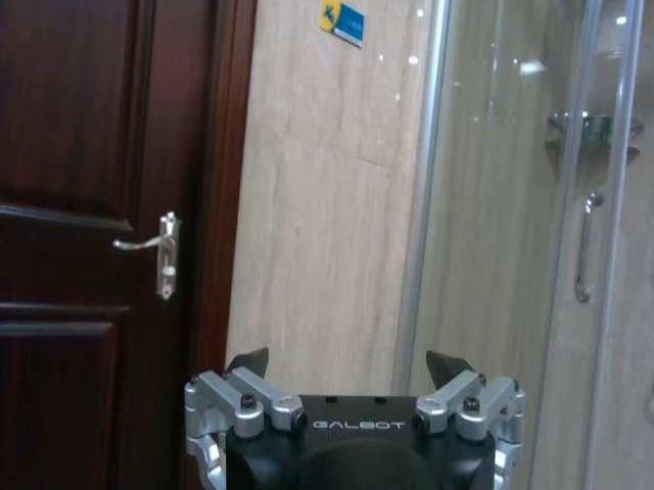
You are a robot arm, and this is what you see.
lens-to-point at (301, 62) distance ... 77cm.
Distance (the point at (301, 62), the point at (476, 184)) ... 49cm.
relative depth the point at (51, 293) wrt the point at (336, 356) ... -23cm.
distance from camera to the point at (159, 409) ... 75cm.
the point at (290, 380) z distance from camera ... 81cm.
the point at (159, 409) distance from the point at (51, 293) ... 28cm.
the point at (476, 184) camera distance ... 84cm.
